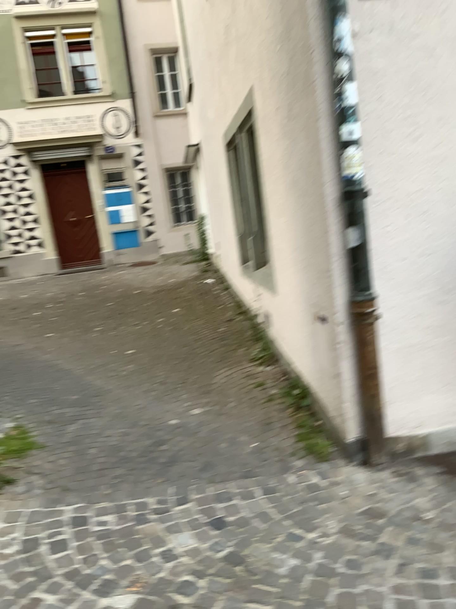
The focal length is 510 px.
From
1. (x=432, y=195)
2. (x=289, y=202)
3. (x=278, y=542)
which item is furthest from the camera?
(x=289, y=202)

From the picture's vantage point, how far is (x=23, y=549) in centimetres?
221

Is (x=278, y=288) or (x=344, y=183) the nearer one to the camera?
(x=344, y=183)

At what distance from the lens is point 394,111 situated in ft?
8.46

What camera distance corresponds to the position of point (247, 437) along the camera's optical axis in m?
3.18

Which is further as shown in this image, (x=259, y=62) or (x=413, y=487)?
(x=259, y=62)

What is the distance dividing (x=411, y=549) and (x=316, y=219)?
168cm

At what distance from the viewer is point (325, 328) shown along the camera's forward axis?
297 cm

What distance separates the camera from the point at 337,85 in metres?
2.47

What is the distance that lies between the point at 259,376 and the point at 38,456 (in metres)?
1.86

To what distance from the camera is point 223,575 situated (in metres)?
1.98

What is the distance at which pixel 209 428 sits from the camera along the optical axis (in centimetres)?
336

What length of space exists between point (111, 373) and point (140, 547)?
8.70 feet

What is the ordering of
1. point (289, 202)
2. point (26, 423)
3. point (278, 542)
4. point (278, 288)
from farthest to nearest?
point (278, 288), point (26, 423), point (289, 202), point (278, 542)

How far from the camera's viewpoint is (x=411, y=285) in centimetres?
272

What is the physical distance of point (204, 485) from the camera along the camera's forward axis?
2645mm

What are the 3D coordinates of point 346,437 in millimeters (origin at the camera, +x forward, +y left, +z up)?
(2857, -661, -757)

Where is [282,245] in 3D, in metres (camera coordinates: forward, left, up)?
(3.82, -0.40, 0.43)

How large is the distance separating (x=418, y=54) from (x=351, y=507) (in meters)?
2.23

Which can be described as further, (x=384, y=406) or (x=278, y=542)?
(x=384, y=406)

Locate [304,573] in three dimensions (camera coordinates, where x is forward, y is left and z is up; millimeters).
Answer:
(1969, -291, -1045)

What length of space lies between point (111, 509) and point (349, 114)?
223 centimetres

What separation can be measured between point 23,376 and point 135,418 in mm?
1742
